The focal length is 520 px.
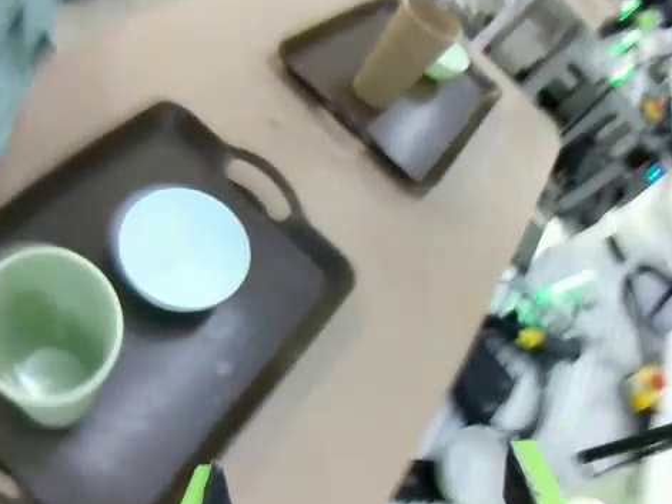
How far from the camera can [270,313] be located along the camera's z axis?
0.49 m

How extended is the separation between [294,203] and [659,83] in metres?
2.58

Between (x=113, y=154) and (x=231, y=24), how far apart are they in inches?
11.39

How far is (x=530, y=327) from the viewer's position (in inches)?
32.86

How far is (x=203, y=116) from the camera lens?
56.5 centimetres

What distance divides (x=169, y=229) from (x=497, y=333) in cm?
59.7

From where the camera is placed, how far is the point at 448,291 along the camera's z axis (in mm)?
629

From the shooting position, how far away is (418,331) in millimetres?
578

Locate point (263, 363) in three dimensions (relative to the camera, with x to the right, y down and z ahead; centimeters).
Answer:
(-6.7, 10.2, 46.8)

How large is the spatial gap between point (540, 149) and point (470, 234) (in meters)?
0.35

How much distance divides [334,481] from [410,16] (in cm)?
52.7

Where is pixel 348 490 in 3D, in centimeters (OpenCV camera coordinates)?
(1.3, 22.3, 45.2)

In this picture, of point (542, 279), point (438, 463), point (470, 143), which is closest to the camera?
point (438, 463)

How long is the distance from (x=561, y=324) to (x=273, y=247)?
25.95 inches

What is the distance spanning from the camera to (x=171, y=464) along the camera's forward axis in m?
0.39

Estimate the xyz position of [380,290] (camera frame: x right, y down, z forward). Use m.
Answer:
(0.050, 0.043, 0.578)

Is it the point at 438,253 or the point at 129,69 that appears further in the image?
the point at 438,253

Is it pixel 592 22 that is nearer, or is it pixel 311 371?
pixel 311 371

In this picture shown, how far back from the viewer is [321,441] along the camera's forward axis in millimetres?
464

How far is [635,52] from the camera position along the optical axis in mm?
2085

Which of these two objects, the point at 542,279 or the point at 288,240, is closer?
the point at 288,240

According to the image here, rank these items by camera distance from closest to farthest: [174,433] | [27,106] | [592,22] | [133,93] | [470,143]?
[174,433], [27,106], [133,93], [470,143], [592,22]

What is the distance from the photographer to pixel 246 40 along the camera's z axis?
66.0 cm
